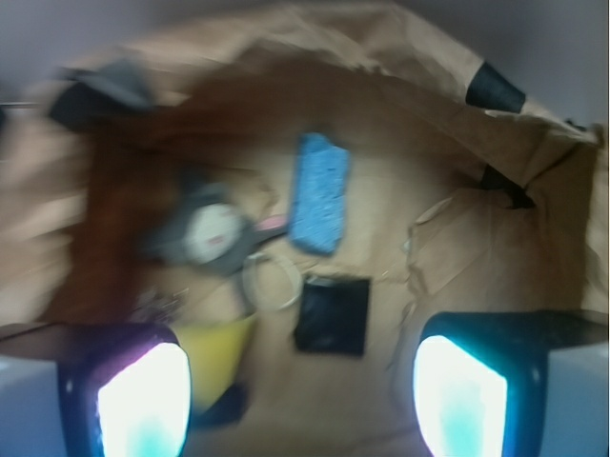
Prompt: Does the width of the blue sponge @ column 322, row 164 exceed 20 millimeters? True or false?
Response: true

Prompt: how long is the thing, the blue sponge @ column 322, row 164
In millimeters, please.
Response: 71 millimeters

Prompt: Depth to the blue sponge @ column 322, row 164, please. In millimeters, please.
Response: 191 millimeters

